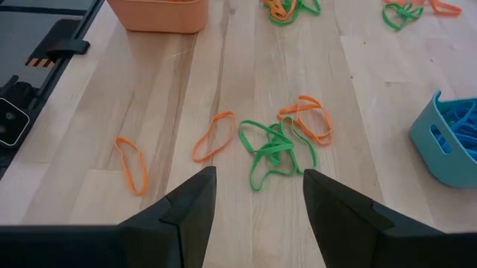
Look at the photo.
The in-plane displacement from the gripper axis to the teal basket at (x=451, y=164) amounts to 20.2 centimeters right and 5.6 centimeters down.
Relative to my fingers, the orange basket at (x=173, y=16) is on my left.
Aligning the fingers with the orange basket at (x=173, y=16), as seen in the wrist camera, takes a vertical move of 9.7 centimeters up.
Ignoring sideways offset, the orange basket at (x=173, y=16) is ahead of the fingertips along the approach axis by 30.3 centimeters.
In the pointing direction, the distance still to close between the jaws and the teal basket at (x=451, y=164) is 11.9 centimeters.
